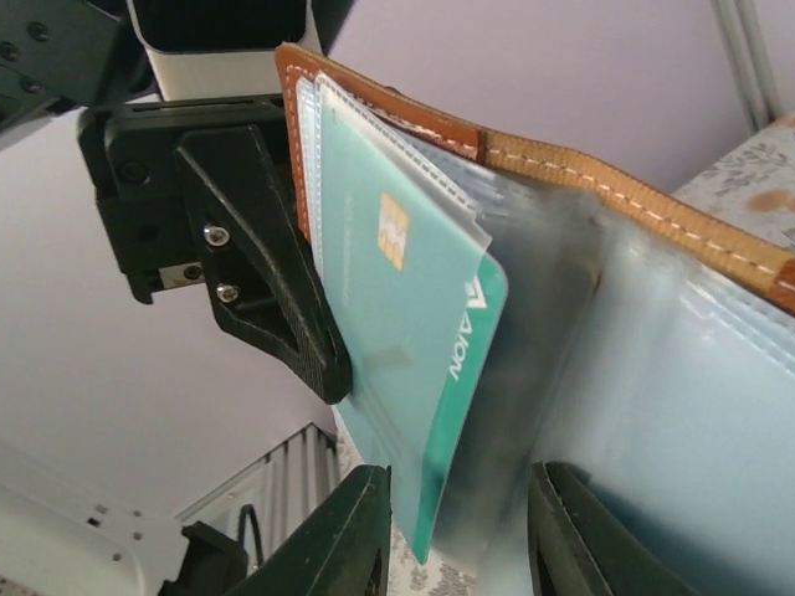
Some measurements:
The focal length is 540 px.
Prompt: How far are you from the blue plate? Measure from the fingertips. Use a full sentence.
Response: I can't spot any blue plate.

